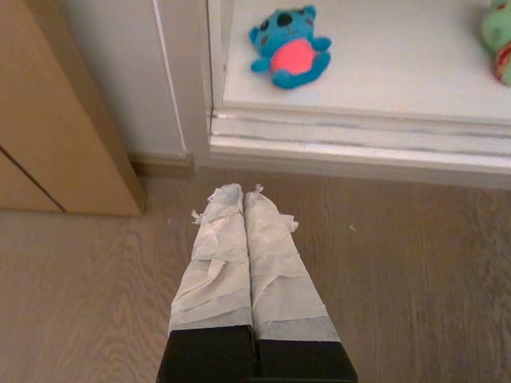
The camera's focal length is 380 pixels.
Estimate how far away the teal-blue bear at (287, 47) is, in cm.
67.9
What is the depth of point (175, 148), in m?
0.710
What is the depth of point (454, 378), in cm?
62.0
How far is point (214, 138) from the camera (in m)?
0.736
